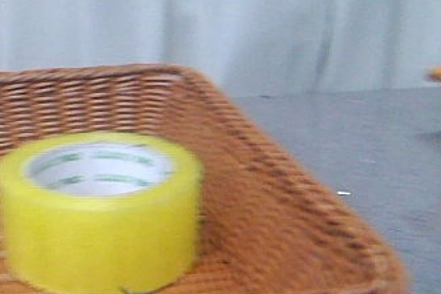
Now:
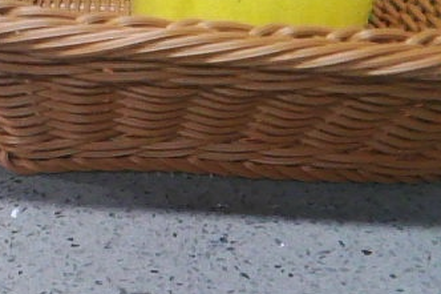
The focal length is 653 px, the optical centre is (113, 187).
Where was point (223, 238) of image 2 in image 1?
out of view
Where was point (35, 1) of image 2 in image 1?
out of view
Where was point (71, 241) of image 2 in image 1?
out of view
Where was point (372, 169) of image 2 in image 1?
out of view
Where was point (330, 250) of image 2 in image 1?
out of view
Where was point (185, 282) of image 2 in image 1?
out of view
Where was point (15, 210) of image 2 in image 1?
out of view
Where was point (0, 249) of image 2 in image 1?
out of view
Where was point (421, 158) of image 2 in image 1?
out of view
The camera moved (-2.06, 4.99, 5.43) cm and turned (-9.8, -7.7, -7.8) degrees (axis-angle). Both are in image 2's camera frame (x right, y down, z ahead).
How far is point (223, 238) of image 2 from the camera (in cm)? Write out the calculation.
In image 1: out of view, so can't triangulate
Depth ≈ 21.2 cm
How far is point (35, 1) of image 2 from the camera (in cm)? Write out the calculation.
In image 1: out of view, so can't triangulate
Depth ≈ 34.3 cm
